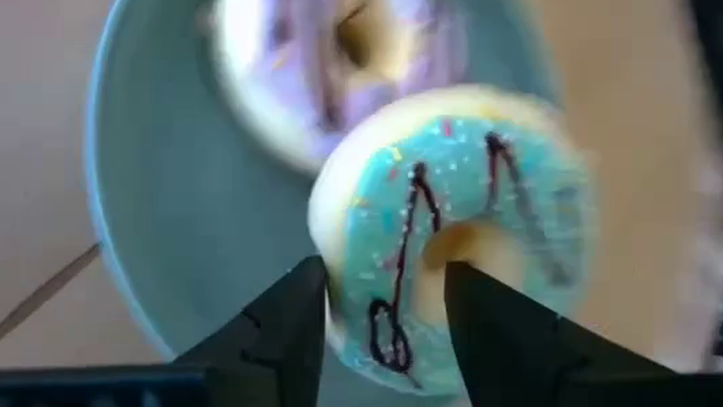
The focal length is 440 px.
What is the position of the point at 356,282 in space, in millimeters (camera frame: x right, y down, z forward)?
(-1, 18, 100)

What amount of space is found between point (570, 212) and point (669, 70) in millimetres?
289

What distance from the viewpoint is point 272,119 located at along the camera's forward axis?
12.0cm

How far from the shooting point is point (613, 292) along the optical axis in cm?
27.6

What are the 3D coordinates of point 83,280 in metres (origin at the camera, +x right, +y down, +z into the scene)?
(-0.077, 0.021, 0.120)

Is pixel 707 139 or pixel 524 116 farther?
pixel 707 139

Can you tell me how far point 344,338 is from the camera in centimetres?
10.4

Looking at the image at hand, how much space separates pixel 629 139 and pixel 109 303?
1.000 ft

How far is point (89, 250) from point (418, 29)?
11.9cm

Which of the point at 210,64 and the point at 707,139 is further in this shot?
the point at 707,139

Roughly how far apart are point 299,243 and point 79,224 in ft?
0.217

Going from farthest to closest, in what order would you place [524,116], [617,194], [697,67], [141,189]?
1. [697,67]
2. [617,194]
3. [141,189]
4. [524,116]

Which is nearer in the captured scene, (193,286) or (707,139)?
(193,286)

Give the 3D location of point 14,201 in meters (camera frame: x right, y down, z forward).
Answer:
(-0.090, -0.001, 0.111)

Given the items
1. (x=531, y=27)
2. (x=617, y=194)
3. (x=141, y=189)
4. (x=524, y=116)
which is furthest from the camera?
(x=617, y=194)

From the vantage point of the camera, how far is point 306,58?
0.119m

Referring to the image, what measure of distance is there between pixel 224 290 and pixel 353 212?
2.62 inches

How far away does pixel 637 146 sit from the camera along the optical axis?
0.295m

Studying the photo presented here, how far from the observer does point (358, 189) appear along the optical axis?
0.096 metres

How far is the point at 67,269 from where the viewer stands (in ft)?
0.387

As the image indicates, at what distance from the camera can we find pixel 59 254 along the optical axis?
0.117 meters

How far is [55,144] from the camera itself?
0.116 m

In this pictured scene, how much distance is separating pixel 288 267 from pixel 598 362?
10.7 cm
